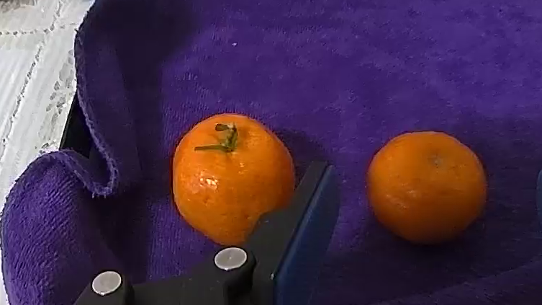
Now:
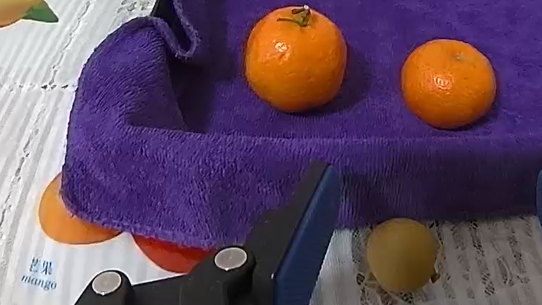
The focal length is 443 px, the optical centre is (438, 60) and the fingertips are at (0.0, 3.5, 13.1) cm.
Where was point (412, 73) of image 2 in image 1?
[380, 183]
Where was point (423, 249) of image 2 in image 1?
out of view
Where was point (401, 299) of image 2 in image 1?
out of view
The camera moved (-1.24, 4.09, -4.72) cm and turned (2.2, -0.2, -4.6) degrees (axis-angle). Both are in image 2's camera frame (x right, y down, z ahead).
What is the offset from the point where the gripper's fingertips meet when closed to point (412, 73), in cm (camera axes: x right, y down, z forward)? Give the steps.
Match in image 1: (380, 183)
Lens distortion: small
Corrected for the turn = (380, 183) rotated by (-2.2, 0.2, 4.6) degrees = (370, 196)
Parallax in y = 196 − 73 = 123 px
Pixels from centre = 196 − 60 = 136 px
Depth = (focal length × move down − pixels from centre × move ahead) ÷ parallax = (443 × 4.09 − 136 × (-4.72)) ÷ 123 = (1811.87 − (-641.92)) ÷ 123 = 2453.79 ÷ 123 = 19.9 cm
Right of the camera = (x − centre x) × depth ÷ focal length = (412 − 438) × 19.9 ÷ 443 = -1.2 cm
Down from the camera = (y − centre y) × depth ÷ focal length = (73 − 60) × 19.9 ÷ 443 = 0.6 cm
Offset = (right, down, depth) − fingertips = (-1.2, 0.6, 19.9) − (0.0, 3.5, 13.1) = (-1.2, -2.9, 6.8) cm
Would closing now pinch that exact spot? no
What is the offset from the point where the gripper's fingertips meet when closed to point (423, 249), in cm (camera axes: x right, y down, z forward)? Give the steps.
Match in image 1: out of view, so can't triangulate
Depth by eye ≈ 13.8 cm
Right of the camera ≈ -0.5 cm
Down from the camera ≈ 6.3 cm
Offset = (right, down, depth) − fingertips = (-0.5, 6.3, 13.8) − (0.0, 3.5, 13.1) = (-0.5, 2.8, 0.7) cm
Would closing now pinch that exact spot? no
